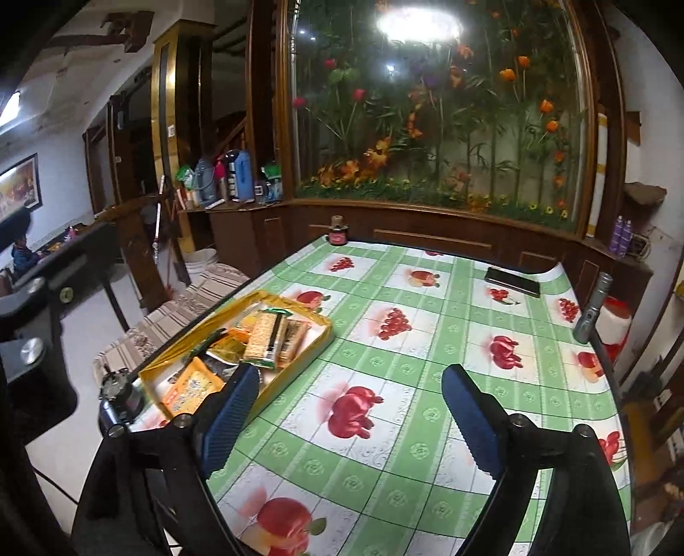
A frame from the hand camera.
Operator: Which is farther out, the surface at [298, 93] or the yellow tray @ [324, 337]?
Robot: surface at [298, 93]
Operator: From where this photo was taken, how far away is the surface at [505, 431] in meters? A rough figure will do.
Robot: 0.06
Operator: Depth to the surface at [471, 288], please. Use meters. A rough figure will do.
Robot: 0.58
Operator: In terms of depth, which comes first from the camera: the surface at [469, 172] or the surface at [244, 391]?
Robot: surface at [244, 391]
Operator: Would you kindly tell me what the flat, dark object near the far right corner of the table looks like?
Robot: It looks like a black smartphone.
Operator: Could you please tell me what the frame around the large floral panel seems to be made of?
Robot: It seems to be made of brown wood.
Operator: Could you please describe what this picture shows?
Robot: A robot's gripper is held over a table with a green and white fruit-patterned cover, in a room with a large floral panel on the far wall.
